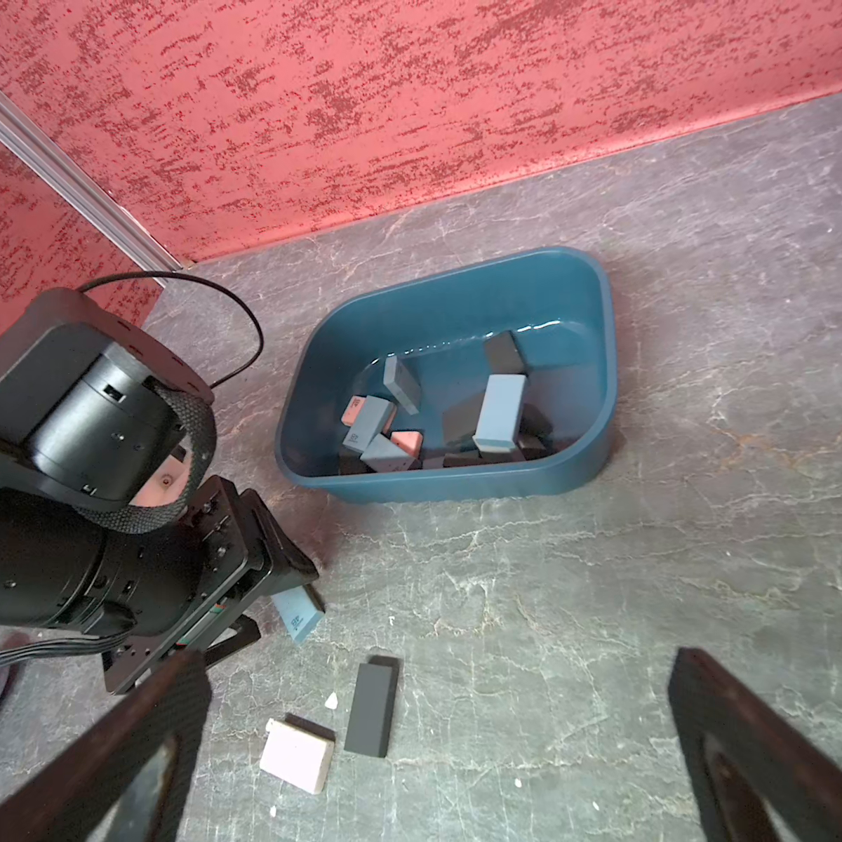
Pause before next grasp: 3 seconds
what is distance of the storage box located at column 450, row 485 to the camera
Somewhere near 29.5 centimetres.
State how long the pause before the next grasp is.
The pause before the next grasp is 3 seconds.
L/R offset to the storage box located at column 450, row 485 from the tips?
About 0.6 centimetres to the right.
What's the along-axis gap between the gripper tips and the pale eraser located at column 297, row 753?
Roughly 10.8 centimetres.
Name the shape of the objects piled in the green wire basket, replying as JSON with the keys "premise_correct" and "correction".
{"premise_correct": false, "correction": "The container is a solid-sided blue-teal bin, not a green wire basket; the objects in it are rectangular blocks."}
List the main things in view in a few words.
Blue-teal bin, small blocks, black robot arm, cables, red wall, grey marbled surface.
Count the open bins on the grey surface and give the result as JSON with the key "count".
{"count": 1}
